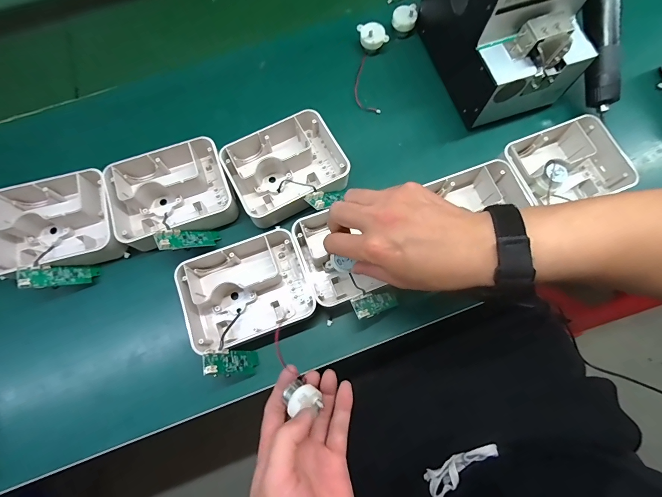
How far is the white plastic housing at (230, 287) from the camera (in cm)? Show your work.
Endpoints: (183, 313), (303, 270)
Physical size ≈ 13.7 cm
Apparent size = √((303 − 183)² + (313 − 270)²) = 127 px
Focal length ≈ 330 px
Depth = focal length × physical size / apparent size = 330 × 13.7 / 127 = 35.6 cm
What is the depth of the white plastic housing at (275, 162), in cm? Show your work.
Endpoints: (236, 192), (337, 142)
Physical size ≈ 13.3 cm
Apparent size = √((337 − 236)² + (192 − 142)²) = 113 px
Depth = focal length × physical size / apparent size = 330 × 13.3 / 113 = 38.8 cm
